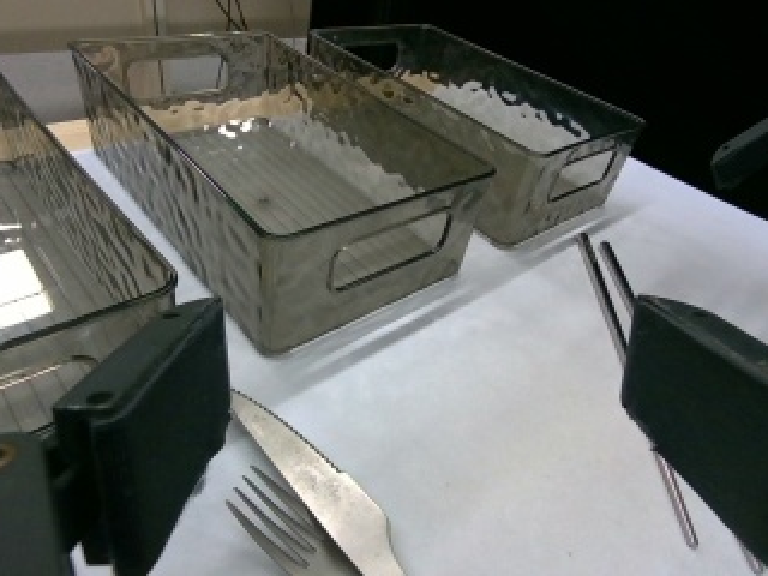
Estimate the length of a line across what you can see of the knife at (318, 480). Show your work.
Physical size ≈ 1.8 cm
Edge pixels: (300, 496), (337, 465)
Size in the image = √((337 − 300)² + (496 − 465)²) = 48 px
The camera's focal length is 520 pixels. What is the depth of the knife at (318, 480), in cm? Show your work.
Distance from the camera = focal length × physical size ÷ size in the image = 520 × 1.8 ÷ 48 = 19.5 cm
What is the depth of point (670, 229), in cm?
45.1
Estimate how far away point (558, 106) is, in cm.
46.8
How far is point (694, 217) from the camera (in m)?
0.480
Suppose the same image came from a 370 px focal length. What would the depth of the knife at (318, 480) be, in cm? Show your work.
Distance from the camera = focal length × physical size ÷ size in the image = 370 × 1.8 ÷ 48 = 13.9 cm
